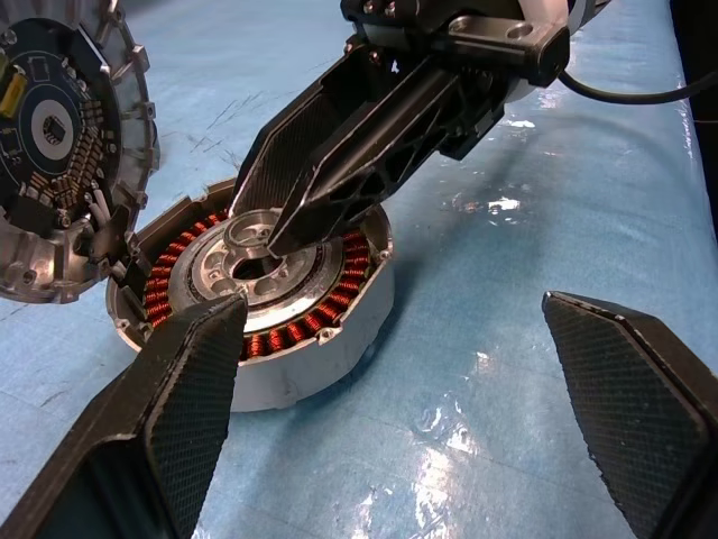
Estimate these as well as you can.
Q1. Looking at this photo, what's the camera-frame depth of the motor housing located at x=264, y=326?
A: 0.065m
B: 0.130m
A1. B: 0.130m

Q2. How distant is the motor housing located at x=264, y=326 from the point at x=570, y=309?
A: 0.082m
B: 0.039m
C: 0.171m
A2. A: 0.082m

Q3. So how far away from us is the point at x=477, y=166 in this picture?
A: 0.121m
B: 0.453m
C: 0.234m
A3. C: 0.234m

